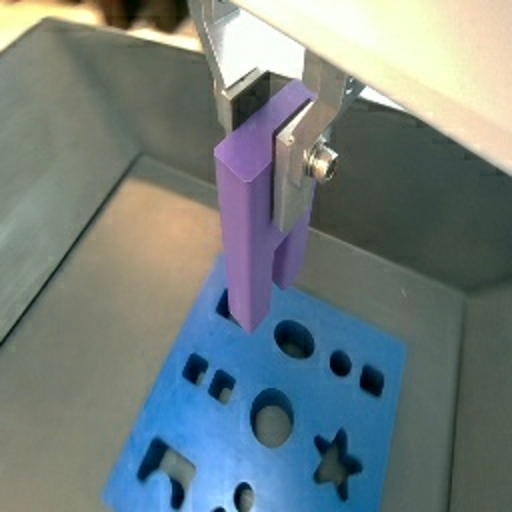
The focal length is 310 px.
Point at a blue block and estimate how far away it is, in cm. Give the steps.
Location: (205, 439)
Edges: (159, 377), (383, 484)
Size in the image = sqrt((383 - 159)^2 + (484 - 377)^2) = 248 px
Actual size: about 22.8 cm
Distance from the camera = focal length * actual size / size in the image = 310 * 22.8 / 248 = 28.5 cm
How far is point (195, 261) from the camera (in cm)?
45.0
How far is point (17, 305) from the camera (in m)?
0.423
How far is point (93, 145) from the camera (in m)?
0.513
